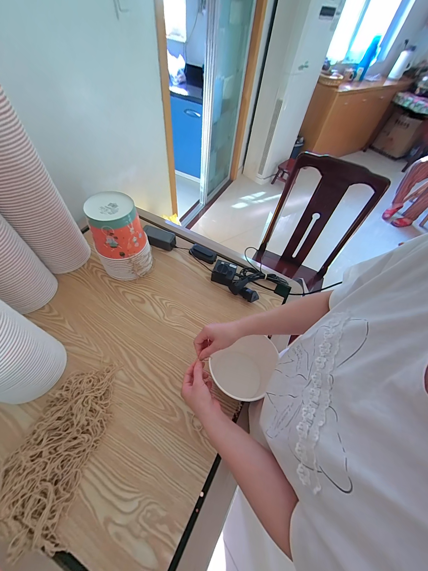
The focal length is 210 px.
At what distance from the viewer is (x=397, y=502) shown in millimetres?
166

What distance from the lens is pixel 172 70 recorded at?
201.9cm

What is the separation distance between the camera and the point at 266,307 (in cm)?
72.6

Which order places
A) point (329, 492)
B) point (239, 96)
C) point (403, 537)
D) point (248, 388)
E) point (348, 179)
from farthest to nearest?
point (239, 96)
point (348, 179)
point (248, 388)
point (329, 492)
point (403, 537)

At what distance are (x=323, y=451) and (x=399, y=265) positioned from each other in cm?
24.1

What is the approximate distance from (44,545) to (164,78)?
5.518 feet

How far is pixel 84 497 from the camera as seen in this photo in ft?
1.41

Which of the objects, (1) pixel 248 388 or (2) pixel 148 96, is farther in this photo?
(2) pixel 148 96

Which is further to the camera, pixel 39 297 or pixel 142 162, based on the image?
pixel 142 162

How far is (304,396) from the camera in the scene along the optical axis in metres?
0.30

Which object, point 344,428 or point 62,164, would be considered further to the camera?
point 62,164

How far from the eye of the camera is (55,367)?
1.706ft

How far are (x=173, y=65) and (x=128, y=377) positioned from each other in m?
2.73

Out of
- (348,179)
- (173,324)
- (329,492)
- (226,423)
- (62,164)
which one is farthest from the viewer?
(62,164)

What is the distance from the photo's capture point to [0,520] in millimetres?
367

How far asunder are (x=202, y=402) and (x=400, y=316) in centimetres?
34.8

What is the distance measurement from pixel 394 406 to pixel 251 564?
54.86 inches

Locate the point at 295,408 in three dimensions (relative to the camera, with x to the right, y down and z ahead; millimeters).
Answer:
(119, 179, 312)

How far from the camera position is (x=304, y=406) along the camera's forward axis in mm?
292

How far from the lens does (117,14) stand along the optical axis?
2.693 ft

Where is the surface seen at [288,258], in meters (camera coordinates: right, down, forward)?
(0.455, -0.168, 1.301)

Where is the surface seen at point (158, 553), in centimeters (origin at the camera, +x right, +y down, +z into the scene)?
(-10.4, 50.5, 40.0)

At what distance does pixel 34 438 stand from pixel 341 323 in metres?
0.63
